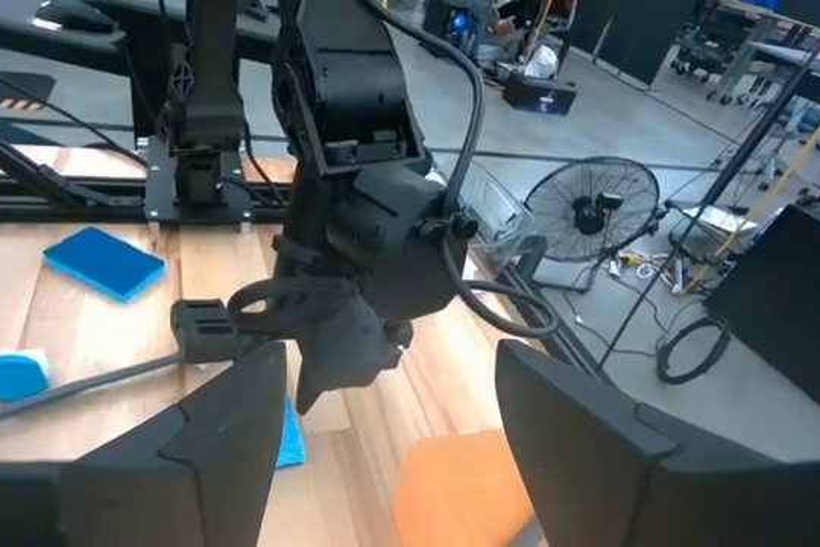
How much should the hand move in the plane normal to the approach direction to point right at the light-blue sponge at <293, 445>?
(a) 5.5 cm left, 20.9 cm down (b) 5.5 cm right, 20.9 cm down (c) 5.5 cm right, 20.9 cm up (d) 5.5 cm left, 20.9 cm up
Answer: (a) 5.5 cm left, 20.9 cm down
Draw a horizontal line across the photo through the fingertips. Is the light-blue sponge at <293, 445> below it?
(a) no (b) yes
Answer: (b) yes
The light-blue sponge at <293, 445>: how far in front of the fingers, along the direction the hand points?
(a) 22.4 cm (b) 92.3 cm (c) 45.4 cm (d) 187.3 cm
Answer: (a) 22.4 cm
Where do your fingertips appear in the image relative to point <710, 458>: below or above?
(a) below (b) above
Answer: (b) above
